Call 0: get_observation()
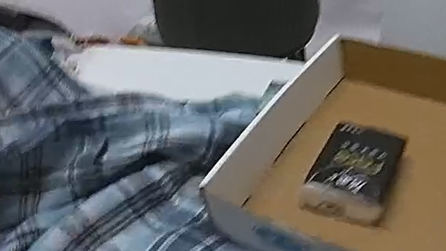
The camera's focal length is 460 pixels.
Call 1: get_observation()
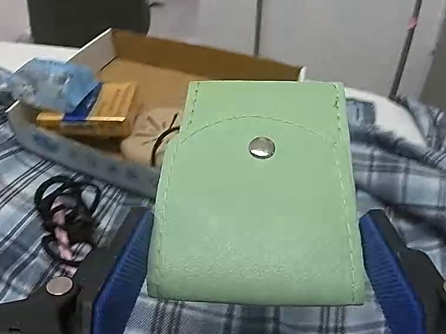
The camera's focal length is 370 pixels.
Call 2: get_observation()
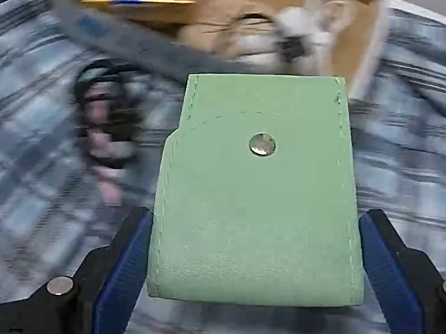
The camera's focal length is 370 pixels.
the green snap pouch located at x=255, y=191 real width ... 0.070 meters
